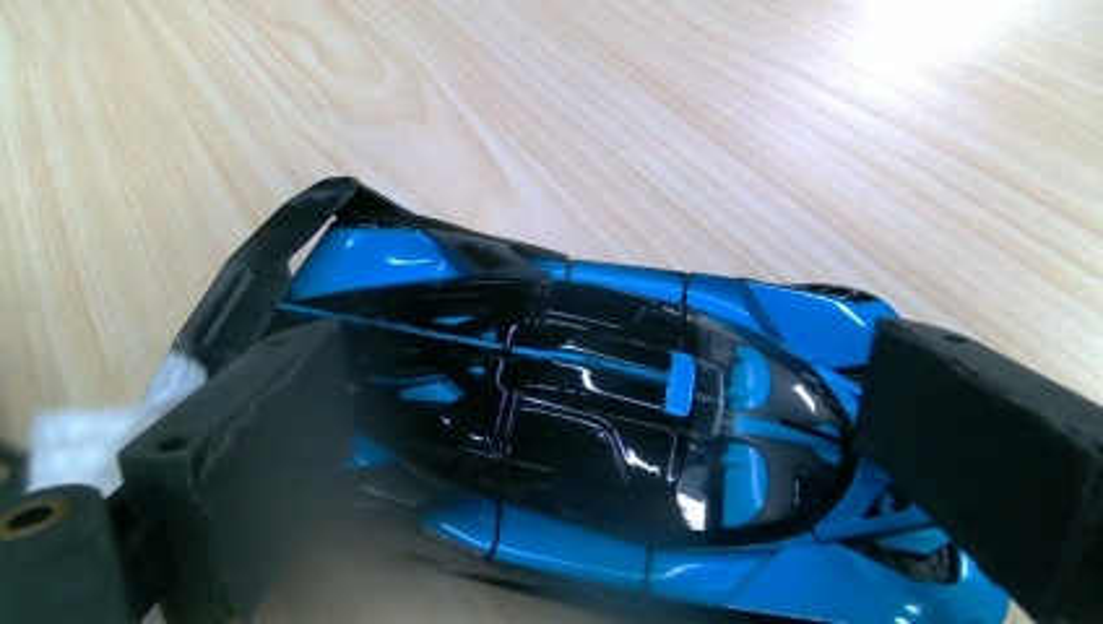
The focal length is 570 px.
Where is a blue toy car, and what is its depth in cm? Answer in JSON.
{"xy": [625, 399], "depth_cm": 8.9}
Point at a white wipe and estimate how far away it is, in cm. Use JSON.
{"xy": [79, 435], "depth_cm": 12.6}
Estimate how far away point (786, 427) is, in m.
0.096
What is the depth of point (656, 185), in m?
0.165
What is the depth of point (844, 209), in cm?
15.8
